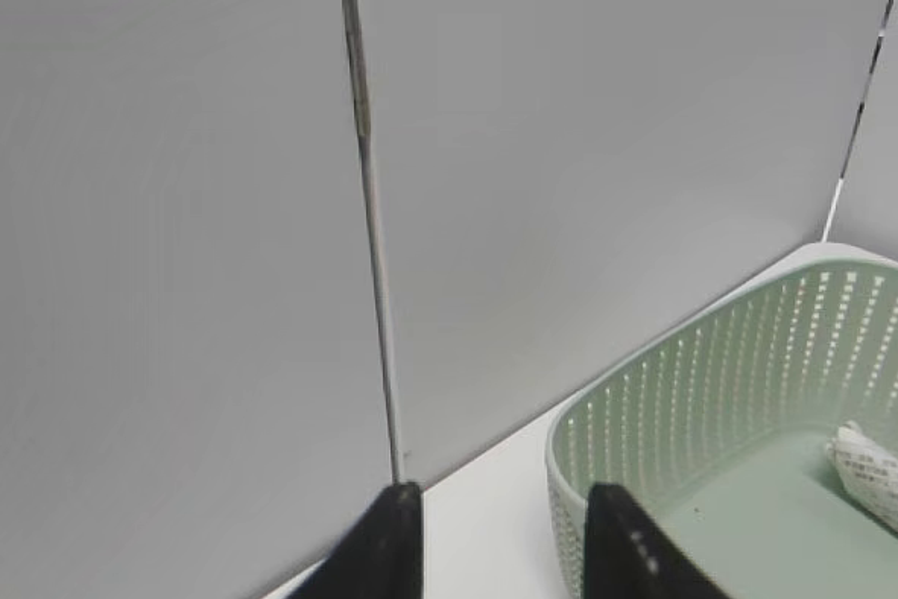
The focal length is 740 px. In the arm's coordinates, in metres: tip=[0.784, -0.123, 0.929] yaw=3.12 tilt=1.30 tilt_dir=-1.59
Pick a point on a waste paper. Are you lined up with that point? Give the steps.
Waste paper: at (895, 478)
Going straight down, the gripper lands: below the image
Gap right in the image ≈ 0.216 m
Gap up in the image ≈ 0.206 m
Image right, in the arm's axes = (cos(yaw), sin(yaw)) = (cos(3.12), sin(3.12)) = (-1.000, 0.022)
Image up, in the arm's axes = (-sin(yaw), cos(yaw)) = (-0.022, -1.000)
Move = gap right × image right + gap up × image up = 0.216 × (-1.000, 0.022) + 0.206 × (-0.022, -1.000) = (-0.221, -0.201) m
Goal = tip + move = (0.784, -0.123) + (-0.221, -0.201) = (0.563, -0.324) m
Length of the move = √((-0.221)² + (-0.201)²) = 0.299 m
Lined up (within 0.02 m)? 0.299 ≥ 0.02, so no
